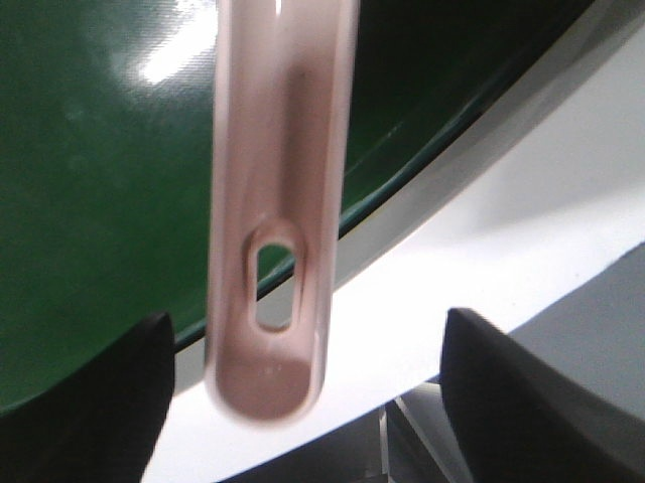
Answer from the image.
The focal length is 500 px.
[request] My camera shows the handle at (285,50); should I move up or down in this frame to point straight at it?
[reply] It has to go up to point at the handle at (285,50).
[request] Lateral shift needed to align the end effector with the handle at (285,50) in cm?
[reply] For the handle at (285,50): 0.5 centimeters left.
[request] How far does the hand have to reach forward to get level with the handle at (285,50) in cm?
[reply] The handle at (285,50): 0.9 centimeters.
